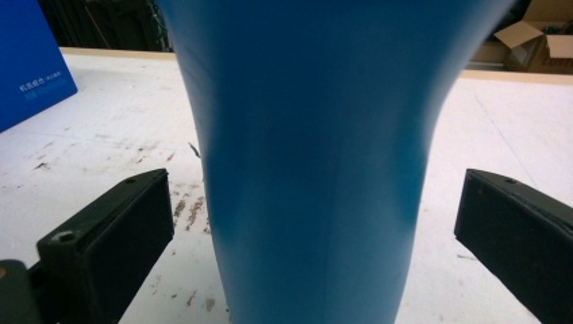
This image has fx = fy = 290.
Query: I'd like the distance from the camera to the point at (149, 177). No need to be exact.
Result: approx. 84 millimeters
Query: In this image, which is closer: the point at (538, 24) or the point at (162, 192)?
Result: the point at (162, 192)
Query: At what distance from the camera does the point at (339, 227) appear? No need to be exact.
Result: approx. 78 millimeters
